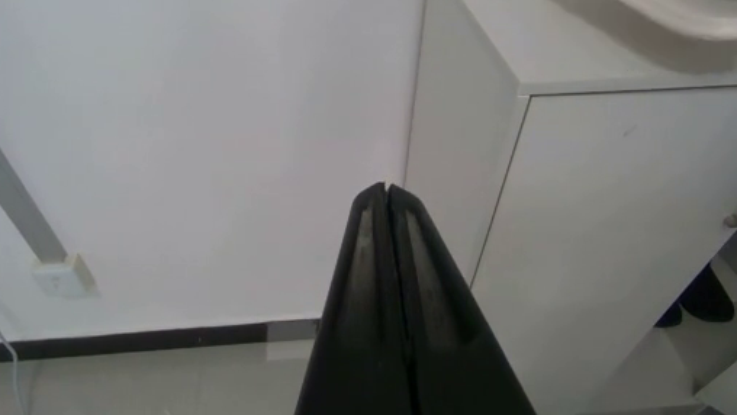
Looking at this photo, what's the depth of point (x=10, y=73)? [millimeters] Reply in plain English.
The depth is 538 millimeters.
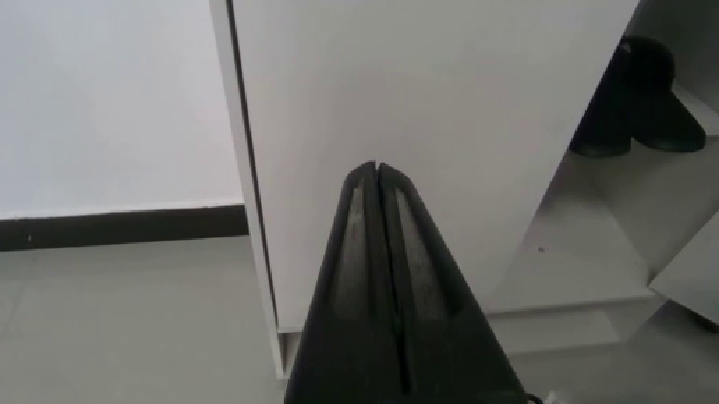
Looking at this photo, what's the depth of point (x=581, y=82)? [millimeters] Reply in plain English.
The depth is 308 millimeters.
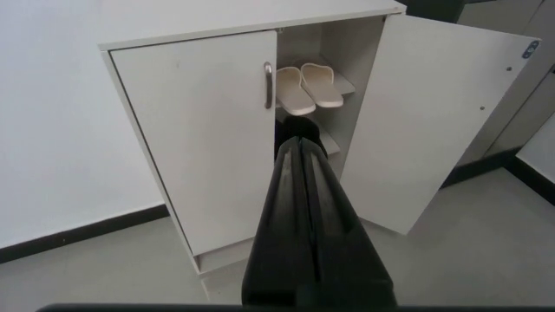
Looking at this photo, what's the depth of point (x=185, y=231)? [millimeters] Reply in plain English.
The depth is 695 millimeters.
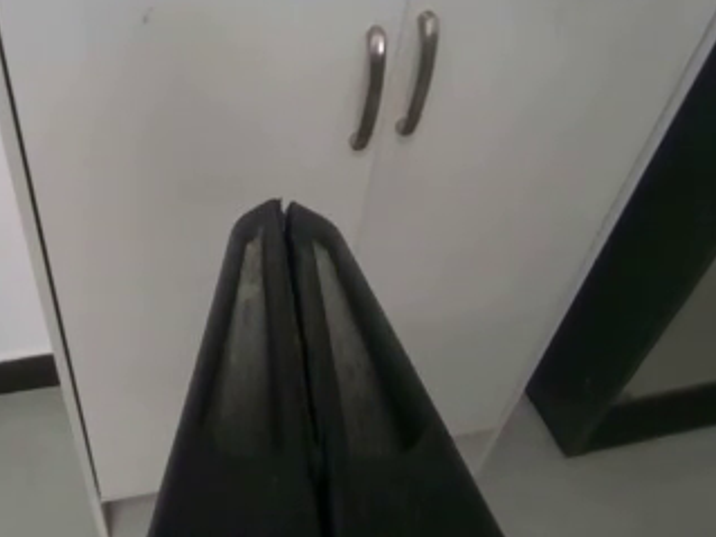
Looking at this photo, what's the depth of point (x=54, y=23)? [millimeters] Reply in plain English.
The depth is 371 millimeters.
